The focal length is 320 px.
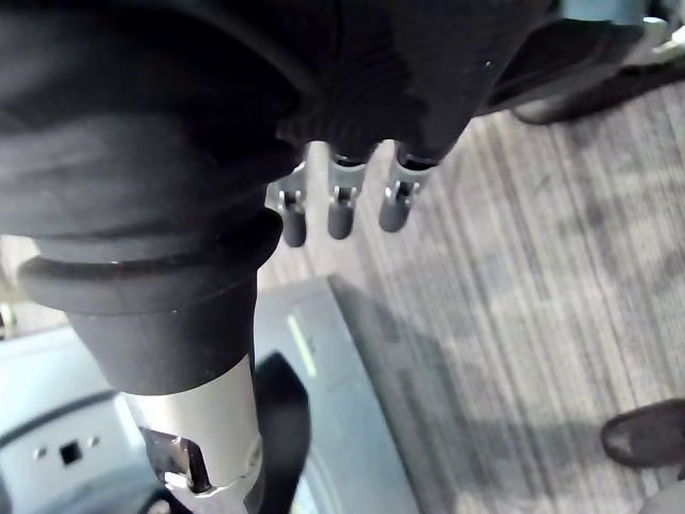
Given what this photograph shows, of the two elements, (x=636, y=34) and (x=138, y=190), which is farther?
(x=636, y=34)

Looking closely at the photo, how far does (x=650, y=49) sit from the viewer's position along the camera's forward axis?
0.292ft

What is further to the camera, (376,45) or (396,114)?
(396,114)

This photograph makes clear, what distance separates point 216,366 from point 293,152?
0.045 m

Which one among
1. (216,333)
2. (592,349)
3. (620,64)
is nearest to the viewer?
(216,333)

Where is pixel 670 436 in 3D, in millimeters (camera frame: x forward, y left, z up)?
(136, -146, -72)

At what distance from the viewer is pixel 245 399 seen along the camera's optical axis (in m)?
0.075

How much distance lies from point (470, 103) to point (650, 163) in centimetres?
11.0

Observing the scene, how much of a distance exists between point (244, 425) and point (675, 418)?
0.593 feet

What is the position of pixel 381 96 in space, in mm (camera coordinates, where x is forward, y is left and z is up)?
(65, -10, 35)

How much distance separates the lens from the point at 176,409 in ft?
0.213

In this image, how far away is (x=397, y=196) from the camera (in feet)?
0.479

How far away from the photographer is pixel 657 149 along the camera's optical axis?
12.3cm

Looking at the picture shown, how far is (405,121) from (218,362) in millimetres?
67

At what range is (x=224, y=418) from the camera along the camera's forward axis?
71 mm

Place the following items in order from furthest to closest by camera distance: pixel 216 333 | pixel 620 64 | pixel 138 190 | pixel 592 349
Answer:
pixel 592 349 > pixel 620 64 > pixel 216 333 > pixel 138 190

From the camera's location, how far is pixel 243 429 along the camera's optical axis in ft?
0.251

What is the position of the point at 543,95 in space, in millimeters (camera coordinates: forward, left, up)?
(90, -58, 49)

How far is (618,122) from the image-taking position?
0.127 meters

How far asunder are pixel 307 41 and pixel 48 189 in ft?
0.129

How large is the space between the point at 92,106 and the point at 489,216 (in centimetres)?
16.6

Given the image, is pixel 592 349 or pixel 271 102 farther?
pixel 592 349

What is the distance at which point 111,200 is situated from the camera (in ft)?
0.137
